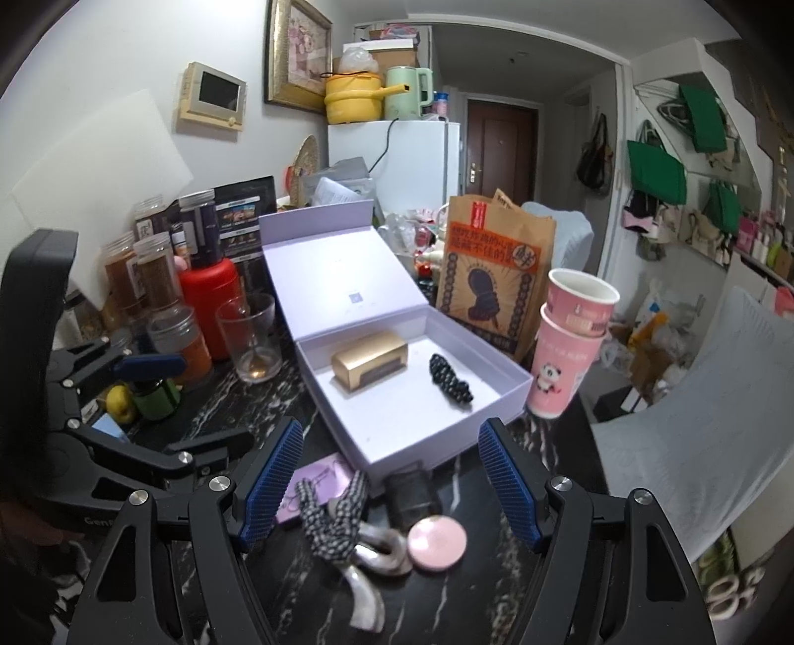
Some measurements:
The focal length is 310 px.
The physical width of the gold case at x=370, y=361 comes out to 6 cm.
From one end to the other, the gold case at x=370, y=361 is roughly 11 cm.
When the open lavender gift box at x=449, y=449 and the gold case at x=370, y=361 are compared by distance to the camera, the closer is the open lavender gift box.
